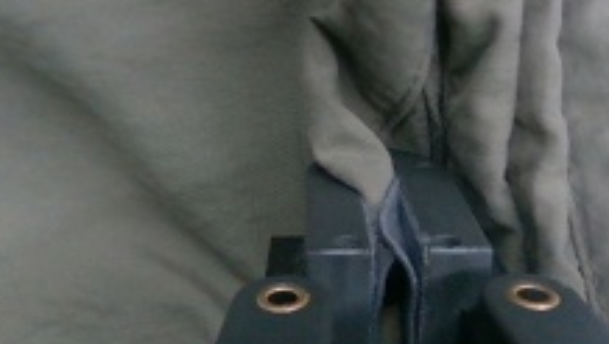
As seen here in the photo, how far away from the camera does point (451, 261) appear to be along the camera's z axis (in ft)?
0.272

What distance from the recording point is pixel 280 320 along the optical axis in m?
0.072

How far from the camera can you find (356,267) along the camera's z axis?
8.4 centimetres

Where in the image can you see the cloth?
(462, 74)

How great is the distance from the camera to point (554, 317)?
71 mm
